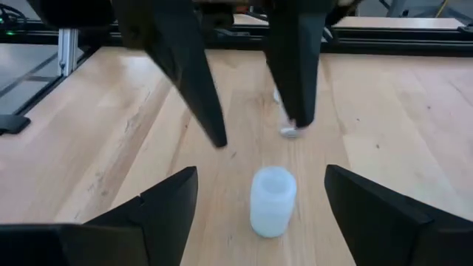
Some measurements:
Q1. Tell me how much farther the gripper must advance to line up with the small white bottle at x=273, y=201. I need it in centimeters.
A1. ~4.6 centimeters

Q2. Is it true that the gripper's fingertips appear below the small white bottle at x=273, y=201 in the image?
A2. no

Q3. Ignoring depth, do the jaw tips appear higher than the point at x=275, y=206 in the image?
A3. yes

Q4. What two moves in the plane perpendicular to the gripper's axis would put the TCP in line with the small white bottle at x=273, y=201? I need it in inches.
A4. 0.5 inches to the right; 1.9 inches down

